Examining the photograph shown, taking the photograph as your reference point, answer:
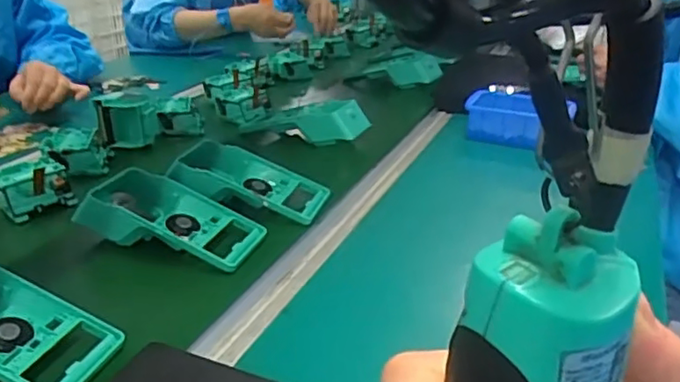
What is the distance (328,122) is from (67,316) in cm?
46.7

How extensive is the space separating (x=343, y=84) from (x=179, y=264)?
0.685 metres

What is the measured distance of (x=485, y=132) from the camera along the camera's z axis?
0.895 meters

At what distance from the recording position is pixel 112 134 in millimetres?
864

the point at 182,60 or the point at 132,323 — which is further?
the point at 182,60

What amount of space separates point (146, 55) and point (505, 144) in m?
0.847

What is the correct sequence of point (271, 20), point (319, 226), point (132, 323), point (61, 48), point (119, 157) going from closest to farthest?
point (132, 323), point (319, 226), point (119, 157), point (61, 48), point (271, 20)

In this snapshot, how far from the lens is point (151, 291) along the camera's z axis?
585mm

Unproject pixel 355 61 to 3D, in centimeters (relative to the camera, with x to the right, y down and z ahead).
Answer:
(3.5, -29.5, 140.3)

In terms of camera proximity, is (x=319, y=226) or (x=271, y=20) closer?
(x=319, y=226)

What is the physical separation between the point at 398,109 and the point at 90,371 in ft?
2.595

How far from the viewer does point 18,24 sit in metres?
1.082

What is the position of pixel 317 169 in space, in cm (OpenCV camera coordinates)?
(-3.1, -3.1, 85.8)

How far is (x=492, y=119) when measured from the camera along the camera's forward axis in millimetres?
883

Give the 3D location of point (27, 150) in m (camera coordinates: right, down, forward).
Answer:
(-0.432, -0.056, 0.836)

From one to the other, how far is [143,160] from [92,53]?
0.353 metres

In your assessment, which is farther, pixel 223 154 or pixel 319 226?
pixel 223 154

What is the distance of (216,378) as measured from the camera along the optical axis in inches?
15.78

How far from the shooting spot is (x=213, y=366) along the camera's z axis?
1.354ft

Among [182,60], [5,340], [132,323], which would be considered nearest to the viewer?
[5,340]

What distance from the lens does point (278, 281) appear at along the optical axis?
1.841 feet

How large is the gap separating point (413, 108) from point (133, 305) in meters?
0.681

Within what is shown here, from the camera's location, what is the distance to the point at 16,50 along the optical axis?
1.098 metres
